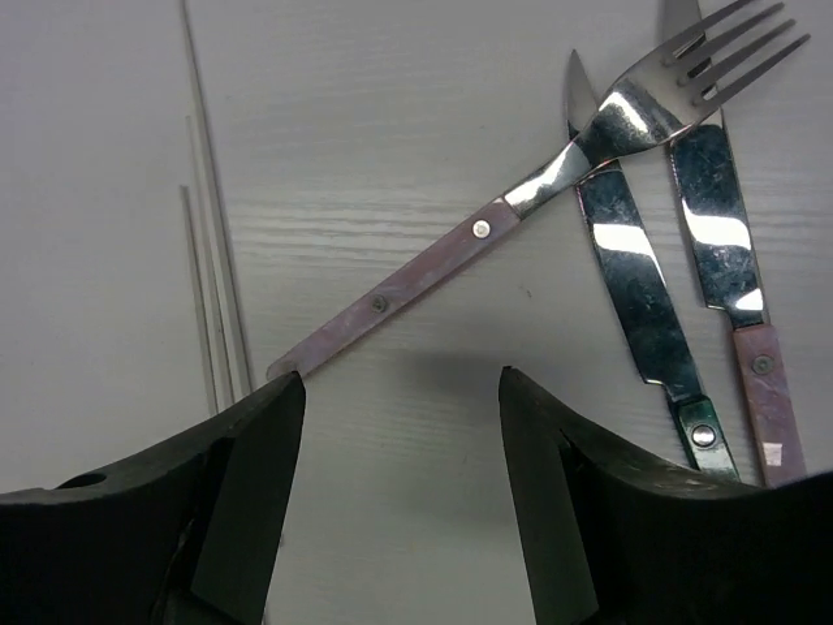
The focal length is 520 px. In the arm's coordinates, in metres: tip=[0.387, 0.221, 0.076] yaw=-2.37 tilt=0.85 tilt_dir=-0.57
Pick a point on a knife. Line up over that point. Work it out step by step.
Knife: at (700, 155)
Spot straight below the gripper: (437, 360)
Error right in the picture ≈ 0.088 m
Error up in the picture ≈ 0.069 m
Picture right, in the arm's axes = (cos(yaw), sin(yaw)) = (cos(-2.37), sin(-2.37)) = (-0.717, -0.697)
Picture up, in the arm's axes = (-sin(yaw), cos(yaw)) = (0.697, -0.717)
Move = error right · picture right + error up · picture up = 0.088 · (-0.717, -0.697) + 0.069 · (0.697, -0.717) = (-0.015, -0.111) m
Target = tip + move = (0.387, 0.221) + (-0.015, -0.111) = (0.372, 0.110) m
Length of the move = √((-0.015)² + (-0.111)²) = 0.112 m
Lined up before the move (within 0.02 m)? 0.112 ≥ 0.02, so no
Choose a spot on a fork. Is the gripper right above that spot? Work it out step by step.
Fork: at (652, 104)
Spot straight below the gripper: (437, 360)
Error right in the picture ≈ 0.073 m
Error up in the picture ≈ 0.087 m
Picture right, in the arm's axes = (cos(yaw), sin(yaw)) = (cos(-2.37), sin(-2.37)) = (-0.717, -0.697)
Picture up, in the arm's axes = (-sin(yaw), cos(yaw)) = (0.697, -0.717)
Move = error right · picture right + error up · picture up = 0.073 · (-0.717, -0.697) + 0.087 · (0.697, -0.717) = (0.008, -0.113) m
Target = tip + move = (0.387, 0.221) + (0.008, -0.113) = (0.395, 0.108) m
Length of the move = √(0.008² + (-0.113)²) = 0.113 m
Lined up (within 0.02 m)? 0.113 ≥ 0.02, so no
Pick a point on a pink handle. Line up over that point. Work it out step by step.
Pink handle: at (492, 222)
Spot straight below the gripper: (437, 360)
Error right in the picture ≈ 0.021 m
Error up in the picture ≈ 0.051 m
Picture right, in the arm's axes = (cos(yaw), sin(yaw)) = (cos(-2.37), sin(-2.37)) = (-0.717, -0.697)
Picture up, in the arm's axes = (-sin(yaw), cos(yaw)) = (0.697, -0.717)
Move = error right · picture right + error up · picture up = 0.021 · (-0.717, -0.697) + 0.051 · (0.697, -0.717) = (0.020, -0.051) m
Target = tip + move = (0.387, 0.221) + (0.020, -0.051) = (0.407, 0.170) m
Length of the move = √(0.020² + (-0.051)²) = 0.055 m
Lined up before the move (within 0.02 m)? 0.055 ≥ 0.02, so no
